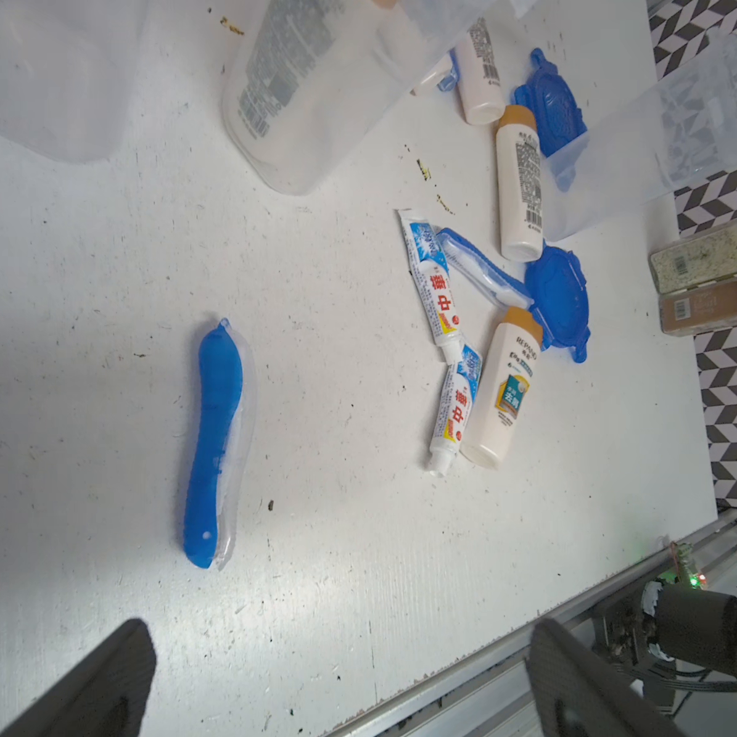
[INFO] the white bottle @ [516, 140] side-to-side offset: right: 16.3cm
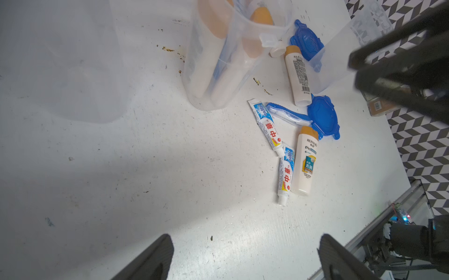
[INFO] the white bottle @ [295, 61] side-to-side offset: right: 11.8cm
